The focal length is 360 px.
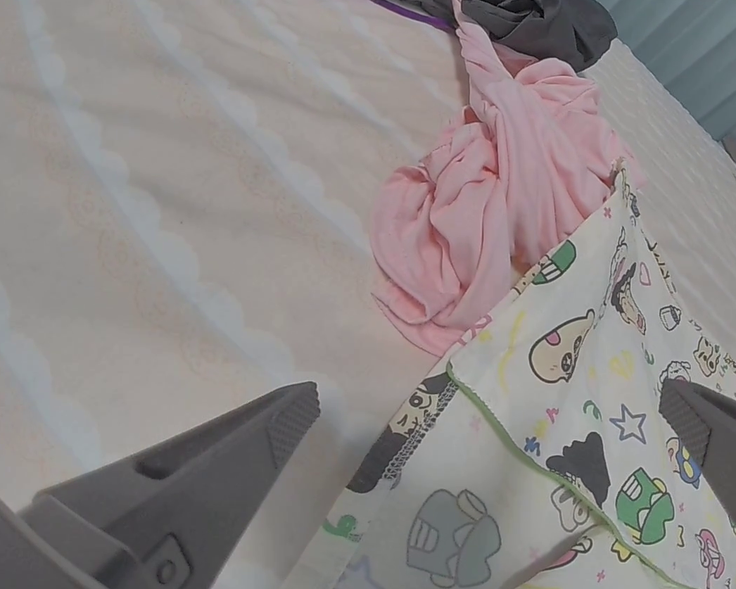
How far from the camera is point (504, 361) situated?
0.18 metres

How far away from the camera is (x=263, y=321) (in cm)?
16.6

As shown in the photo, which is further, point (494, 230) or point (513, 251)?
point (513, 251)

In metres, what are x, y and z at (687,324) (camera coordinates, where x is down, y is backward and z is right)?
(0.046, -0.265, 0.297)

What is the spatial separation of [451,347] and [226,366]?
0.10m

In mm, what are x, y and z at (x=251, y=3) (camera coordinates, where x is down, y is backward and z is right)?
(-210, -228, -106)

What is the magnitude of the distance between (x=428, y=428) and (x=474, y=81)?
9.20 inches

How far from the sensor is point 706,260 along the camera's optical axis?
34.6 centimetres

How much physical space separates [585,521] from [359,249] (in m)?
0.20

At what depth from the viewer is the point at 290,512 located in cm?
14.1

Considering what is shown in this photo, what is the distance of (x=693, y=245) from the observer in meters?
0.34

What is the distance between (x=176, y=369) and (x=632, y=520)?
0.25 metres

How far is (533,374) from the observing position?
0.18 metres

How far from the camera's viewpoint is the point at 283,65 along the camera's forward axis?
21.8cm

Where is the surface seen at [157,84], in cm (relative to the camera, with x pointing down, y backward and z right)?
(-10.7, -18.1, -12.7)

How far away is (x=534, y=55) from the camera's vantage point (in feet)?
0.92

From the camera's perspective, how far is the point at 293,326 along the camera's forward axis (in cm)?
16.9

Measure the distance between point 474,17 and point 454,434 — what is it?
13.08 inches

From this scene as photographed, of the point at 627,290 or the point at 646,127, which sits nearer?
the point at 627,290

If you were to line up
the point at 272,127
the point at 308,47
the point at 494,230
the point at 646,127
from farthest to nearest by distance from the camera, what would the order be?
the point at 646,127 > the point at 308,47 > the point at 272,127 > the point at 494,230

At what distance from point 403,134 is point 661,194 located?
0.38 m

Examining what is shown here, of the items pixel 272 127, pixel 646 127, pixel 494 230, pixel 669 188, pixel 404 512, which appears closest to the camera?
pixel 404 512

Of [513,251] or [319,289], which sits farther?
[513,251]
